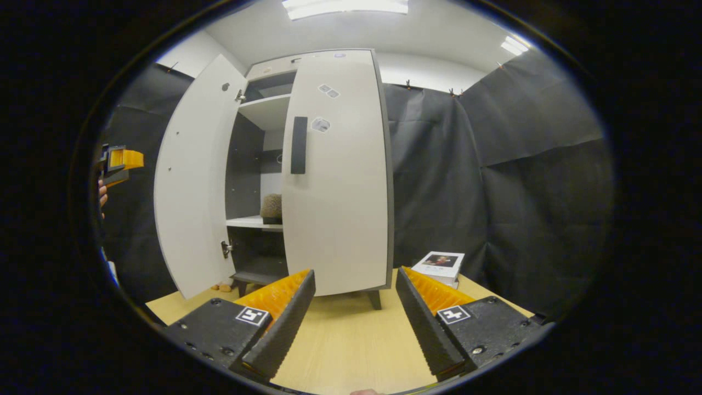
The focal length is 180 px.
Q1. Quick one: the shoe @ (271, 208) or the surface at (469, 112), which is farther out from the camera?
A1. the surface at (469, 112)

Q2. Now find how far the shoe @ (271, 208) is from the surface at (373, 83). Measure in cm.
A2. ~51.4 cm

Q3. If you measured straight from the surface at (239, 230) to the shelf @ (253, 222) with a ruler, what would you get in cm?
A3. ~14.9 cm

Q4. which is deeper the surface at (320, 309) or the surface at (328, 282)
A4. the surface at (320, 309)

Q5. What's the range from the camera to the shelf @ (253, 222) in cm?
A5. ~44.6 cm

